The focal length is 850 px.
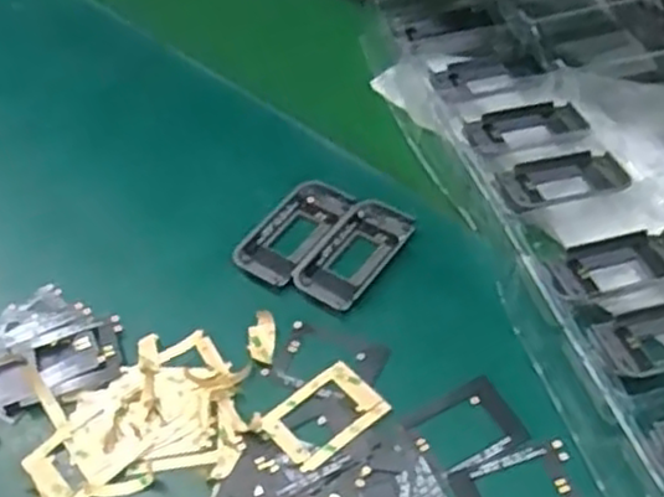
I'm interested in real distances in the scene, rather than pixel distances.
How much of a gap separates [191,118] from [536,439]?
0.338 meters

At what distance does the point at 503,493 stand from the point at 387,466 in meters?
0.053

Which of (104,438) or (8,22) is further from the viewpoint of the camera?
(8,22)

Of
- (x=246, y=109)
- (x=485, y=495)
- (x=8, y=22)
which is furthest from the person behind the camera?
(x=8, y=22)

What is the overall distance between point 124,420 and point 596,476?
0.224 m

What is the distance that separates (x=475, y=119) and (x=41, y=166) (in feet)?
0.979

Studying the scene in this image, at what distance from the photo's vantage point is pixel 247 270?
0.470 meters

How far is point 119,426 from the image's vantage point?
41.6cm

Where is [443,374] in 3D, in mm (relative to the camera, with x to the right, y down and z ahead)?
(56, 63, 421)

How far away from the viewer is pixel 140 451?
0.408 metres

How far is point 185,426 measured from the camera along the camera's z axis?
0.413m

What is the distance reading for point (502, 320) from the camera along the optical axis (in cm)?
44.1

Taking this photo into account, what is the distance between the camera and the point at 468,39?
587 mm

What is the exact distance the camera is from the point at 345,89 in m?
0.633

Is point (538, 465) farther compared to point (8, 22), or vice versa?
point (8, 22)

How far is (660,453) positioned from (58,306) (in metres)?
0.314

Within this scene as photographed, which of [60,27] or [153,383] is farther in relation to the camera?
[60,27]

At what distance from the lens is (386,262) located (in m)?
0.473

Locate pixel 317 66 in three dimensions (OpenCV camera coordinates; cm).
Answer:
(-1.1, -14.0, 65.8)

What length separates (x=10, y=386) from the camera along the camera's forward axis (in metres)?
0.433

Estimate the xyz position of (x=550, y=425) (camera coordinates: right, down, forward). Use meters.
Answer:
(0.103, 0.084, 0.398)

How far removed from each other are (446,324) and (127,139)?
285 mm

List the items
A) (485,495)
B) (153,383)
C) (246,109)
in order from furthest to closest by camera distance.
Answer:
(246,109)
(153,383)
(485,495)
